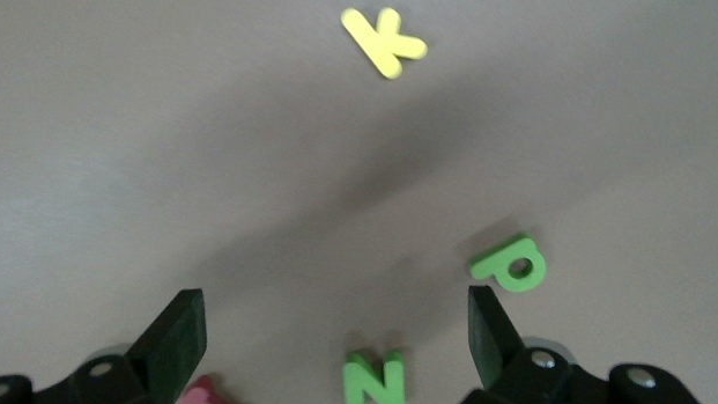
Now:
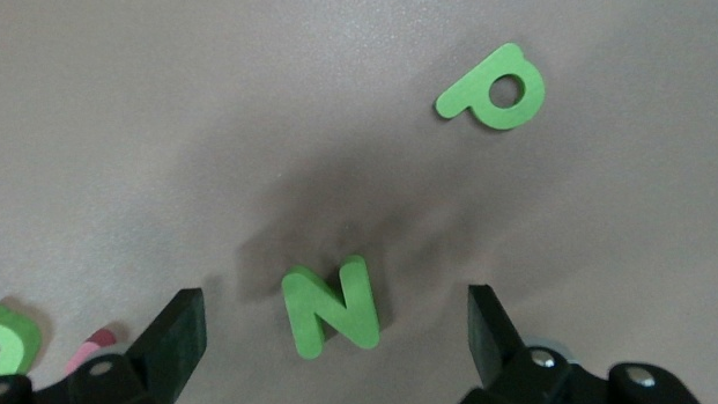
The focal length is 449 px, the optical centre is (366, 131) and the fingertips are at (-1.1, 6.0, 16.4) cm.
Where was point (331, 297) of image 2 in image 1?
[375, 379]
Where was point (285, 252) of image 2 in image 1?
[344, 342]
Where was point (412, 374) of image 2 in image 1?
out of view
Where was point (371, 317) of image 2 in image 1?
[401, 395]
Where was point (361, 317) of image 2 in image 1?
[394, 395]
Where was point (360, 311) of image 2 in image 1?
[394, 392]
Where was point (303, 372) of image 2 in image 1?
out of view
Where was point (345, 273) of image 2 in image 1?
[387, 367]
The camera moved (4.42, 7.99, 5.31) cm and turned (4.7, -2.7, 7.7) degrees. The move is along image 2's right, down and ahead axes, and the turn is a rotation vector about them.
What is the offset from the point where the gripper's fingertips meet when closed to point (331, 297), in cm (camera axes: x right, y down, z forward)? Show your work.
Same point in image 1: (375, 379)
Lens distortion: small
Corrected for the turn = (375, 379) rotated by (-4.7, 2.7, -7.7) degrees = (435, 425)
Parallax in y = 425 − 297 = 128 px
Pixels from centre = 425 − 131 = 294 px
Depth = (focal length × move down − pixels from centre × move ahead) ÷ parallax = (449 × 7.99 − 294 × 5.31) ÷ 128 = (3587.51 − 1561.14) ÷ 128 = 2026.37 ÷ 128 = 15.8 cm
Right of the camera = (x − centre x) × depth ÷ focal length = (331 − 366) × 15.8 ÷ 449 = -1.2 cm
Down from the camera = (y − centre y) × depth ÷ focal length = (297 − 131) × 15.8 ÷ 449 = 5.8 cm
From the fingertips = (right, down, depth) − fingertips = (-1.2, 5.8, 15.8) − (-1.1, 6.0, 16.4) = (-0.1, -0.2, -0.6) cm
If I closed now, would that point be between the fingertips? yes
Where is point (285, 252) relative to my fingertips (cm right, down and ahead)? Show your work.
Same point in image 1: (344, 342)
Lens distortion: small
Corrected for the turn = (344, 342) rotated by (-4.7, 2.7, -7.7) degrees = (397, 389)
Parallax in y = 389 − 252 = 137 px
Pixels from centre = 389 − 131 = 258 px
Depth = (focal length × move down − pixels from centre × move ahead) ÷ parallax = (449 × 7.99 − 258 × 5.31) ÷ 137 = (3587.51 − 1369.98) ÷ 137 = 2217.53 ÷ 137 = 16.2 cm
Right of the camera = (x − centre x) × depth ÷ focal length = (285 − 366) × 16.2 ÷ 449 = -2.9 cm
Down from the camera = (y − centre y) × depth ÷ focal length = (252 − 131) × 16.2 ÷ 449 = 4.4 cm
From the fingertips = (right, down, depth) − fingertips = (-2.9, 4.4, 16.2) − (-1.1, 6.0, 16.4) = (-1.8, -1.6, -0.2) cm
If I closed now, would that point be between the fingertips? maybe
